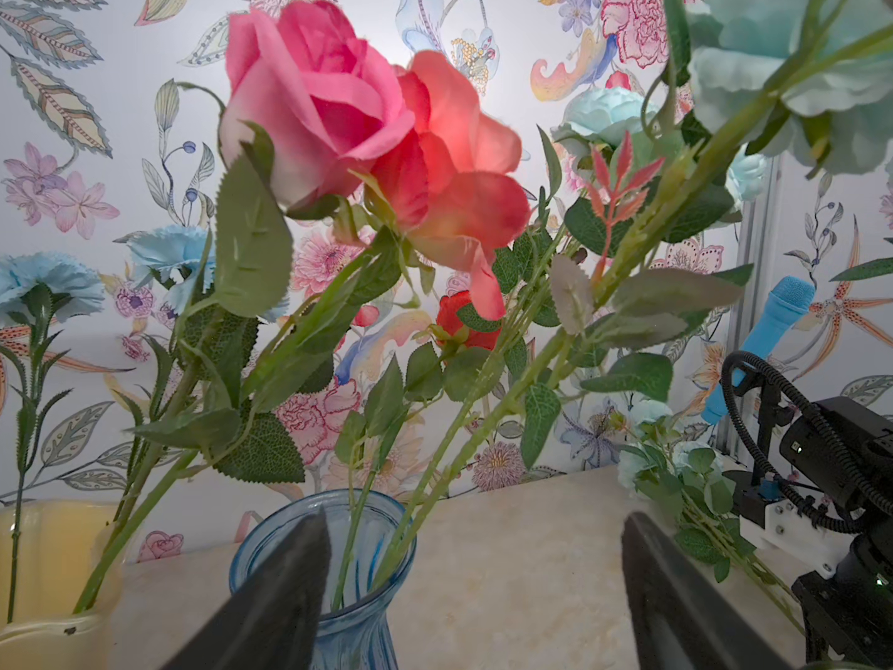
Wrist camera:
Operator: How far above or below the gripper's pointing line does the blue vase sit in the in-hand camera, in centimetres?
Robot: Roughly 17.4 cm down.
Operator: To grab the blue vase, do I steer left or right?
Robot: I'm going with left.
Operator: How far forward is the blue vase, measured from the fingertips along where the gripper points, in centimetres?
Robot: I'd say 6.0 cm.
